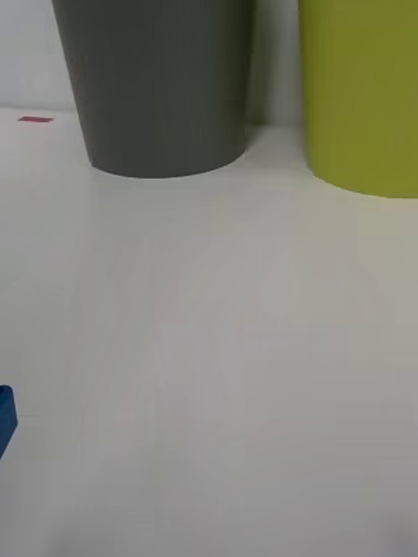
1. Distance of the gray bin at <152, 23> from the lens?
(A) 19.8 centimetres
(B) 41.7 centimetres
(B) 41.7 centimetres
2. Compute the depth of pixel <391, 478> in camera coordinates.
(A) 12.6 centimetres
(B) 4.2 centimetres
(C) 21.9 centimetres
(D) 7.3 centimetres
(C) 21.9 centimetres
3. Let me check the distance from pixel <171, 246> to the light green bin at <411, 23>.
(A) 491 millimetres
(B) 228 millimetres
(B) 228 millimetres
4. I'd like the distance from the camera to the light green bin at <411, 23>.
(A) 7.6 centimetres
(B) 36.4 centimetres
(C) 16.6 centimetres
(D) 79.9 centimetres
(B) 36.4 centimetres
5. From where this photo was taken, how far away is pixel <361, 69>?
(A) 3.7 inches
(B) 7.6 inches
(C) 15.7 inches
(C) 15.7 inches
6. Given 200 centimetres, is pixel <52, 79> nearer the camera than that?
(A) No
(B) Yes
(B) Yes
